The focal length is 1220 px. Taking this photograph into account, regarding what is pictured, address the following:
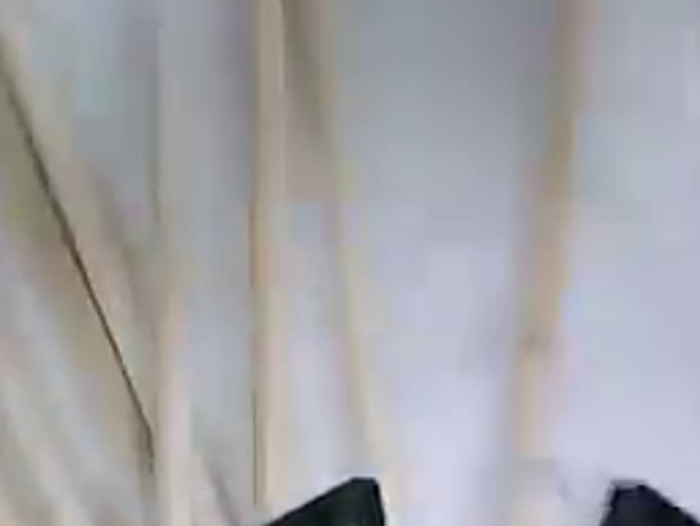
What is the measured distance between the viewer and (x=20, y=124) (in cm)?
17.3

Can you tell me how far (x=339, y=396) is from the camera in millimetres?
186

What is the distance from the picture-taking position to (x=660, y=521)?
0.125m

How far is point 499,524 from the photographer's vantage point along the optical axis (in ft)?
0.628

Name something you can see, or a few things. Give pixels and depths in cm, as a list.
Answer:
- loose chopsticks (47, 282): 17.7 cm

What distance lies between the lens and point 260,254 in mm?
180

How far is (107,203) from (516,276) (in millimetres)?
60

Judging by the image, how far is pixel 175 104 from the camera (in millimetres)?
174

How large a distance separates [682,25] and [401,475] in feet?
0.261

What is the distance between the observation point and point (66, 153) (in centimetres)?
17.3

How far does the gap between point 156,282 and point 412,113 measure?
4.4 cm

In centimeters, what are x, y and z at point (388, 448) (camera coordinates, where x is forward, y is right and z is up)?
(18.8, 0.6, -2.9)

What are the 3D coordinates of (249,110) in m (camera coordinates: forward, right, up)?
(0.176, -0.014, 0.021)

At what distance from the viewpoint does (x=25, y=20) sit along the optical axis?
6.69 inches
